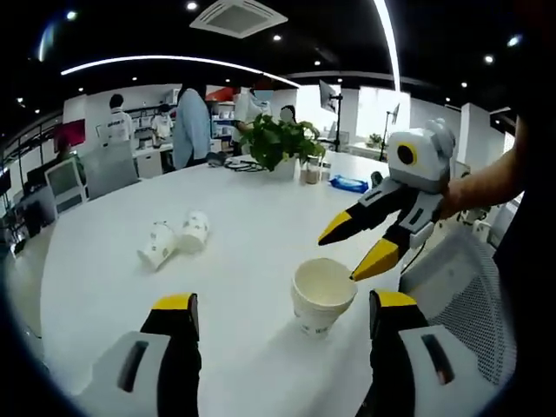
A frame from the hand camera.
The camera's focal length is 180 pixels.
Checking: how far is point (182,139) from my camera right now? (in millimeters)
1250 millimeters.
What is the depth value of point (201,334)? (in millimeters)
202 millimeters.
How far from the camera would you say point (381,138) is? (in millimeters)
3687 millimeters.
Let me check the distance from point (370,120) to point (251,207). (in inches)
220.9 inches.
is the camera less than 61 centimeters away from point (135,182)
Nope.
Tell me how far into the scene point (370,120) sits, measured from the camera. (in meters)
4.669 meters.
